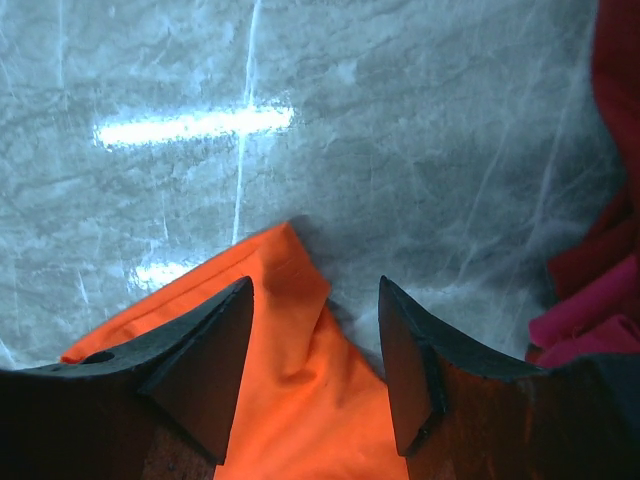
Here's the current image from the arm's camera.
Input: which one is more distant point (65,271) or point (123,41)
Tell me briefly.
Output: Point (65,271), I'd say.
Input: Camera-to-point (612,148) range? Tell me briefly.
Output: Maybe 13.8 cm.
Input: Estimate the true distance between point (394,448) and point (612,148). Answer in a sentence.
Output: I get 16.1 cm.
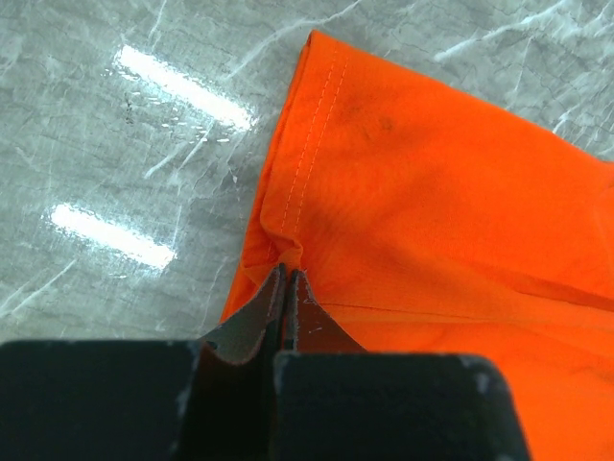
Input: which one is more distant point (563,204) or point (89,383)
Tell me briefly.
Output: Point (563,204), I'd say.
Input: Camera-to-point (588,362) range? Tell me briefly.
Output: Maybe 23.7 cm.
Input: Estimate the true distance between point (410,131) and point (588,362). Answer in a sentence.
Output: I get 19.2 cm.
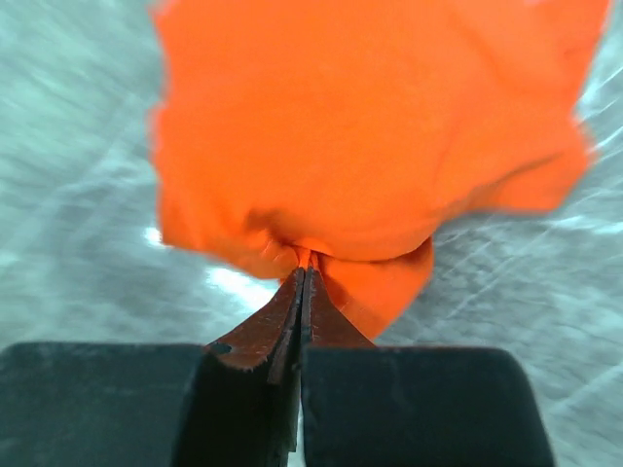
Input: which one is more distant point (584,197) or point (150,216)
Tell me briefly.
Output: Point (150,216), I'd say.
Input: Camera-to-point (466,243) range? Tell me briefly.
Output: Maybe 21.3 cm.
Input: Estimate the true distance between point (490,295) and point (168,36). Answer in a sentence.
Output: I get 22.0 cm.
